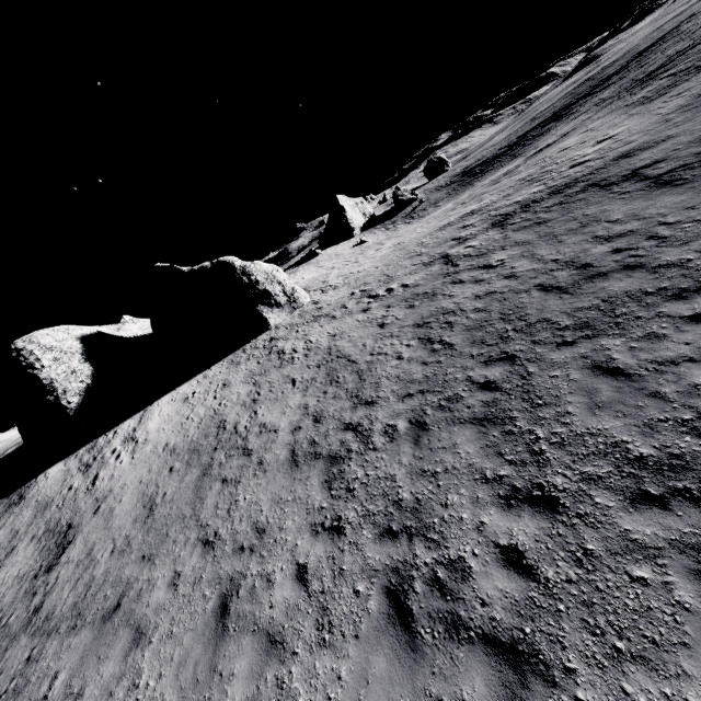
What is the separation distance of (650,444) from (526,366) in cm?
314

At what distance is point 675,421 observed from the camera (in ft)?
17.9

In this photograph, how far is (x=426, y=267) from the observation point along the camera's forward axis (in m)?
18.8

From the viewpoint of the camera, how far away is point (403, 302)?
16344 millimetres

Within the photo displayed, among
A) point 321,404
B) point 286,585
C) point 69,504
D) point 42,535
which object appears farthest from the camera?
point 69,504

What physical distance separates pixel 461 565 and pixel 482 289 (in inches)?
385

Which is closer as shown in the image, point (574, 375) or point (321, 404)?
point (574, 375)

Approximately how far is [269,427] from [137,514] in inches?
221

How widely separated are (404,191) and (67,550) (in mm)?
67601

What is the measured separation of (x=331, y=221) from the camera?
200 feet

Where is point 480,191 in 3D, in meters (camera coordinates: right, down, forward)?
(13.55, -16.64, 36.59)

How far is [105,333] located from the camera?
23.8 meters

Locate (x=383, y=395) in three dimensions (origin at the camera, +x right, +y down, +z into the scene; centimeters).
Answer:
(103, 140, 1077)

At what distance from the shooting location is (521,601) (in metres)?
4.68

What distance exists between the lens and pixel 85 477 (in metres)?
17.3

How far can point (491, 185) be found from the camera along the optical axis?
3453 cm

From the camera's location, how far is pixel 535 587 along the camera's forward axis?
4.73 metres

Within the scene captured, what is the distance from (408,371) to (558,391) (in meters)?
4.65

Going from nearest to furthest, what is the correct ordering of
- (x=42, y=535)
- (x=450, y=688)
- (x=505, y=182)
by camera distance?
(x=450, y=688) < (x=42, y=535) < (x=505, y=182)

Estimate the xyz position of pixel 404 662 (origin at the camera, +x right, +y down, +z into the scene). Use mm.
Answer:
(755, 4338, 4879)

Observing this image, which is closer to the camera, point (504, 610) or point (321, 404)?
point (504, 610)

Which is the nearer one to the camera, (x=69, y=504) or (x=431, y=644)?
(x=431, y=644)

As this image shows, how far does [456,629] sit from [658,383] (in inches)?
207
